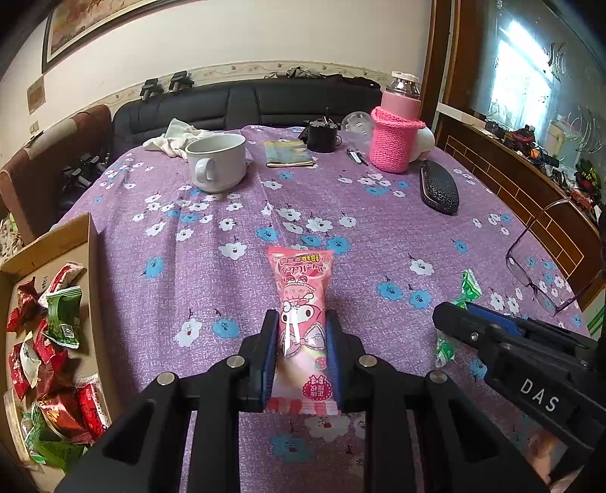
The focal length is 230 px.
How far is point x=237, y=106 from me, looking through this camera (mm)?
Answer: Somewhere near 1090 mm.
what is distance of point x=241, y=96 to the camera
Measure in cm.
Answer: The camera is 107.4 cm from point x=241, y=96.
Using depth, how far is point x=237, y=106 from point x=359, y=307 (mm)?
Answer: roughly 1329 mm
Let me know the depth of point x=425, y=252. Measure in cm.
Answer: I'd say 23.6 cm.
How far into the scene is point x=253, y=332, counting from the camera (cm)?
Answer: It's about 16.4 cm away.
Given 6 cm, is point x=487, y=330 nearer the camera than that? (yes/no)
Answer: no
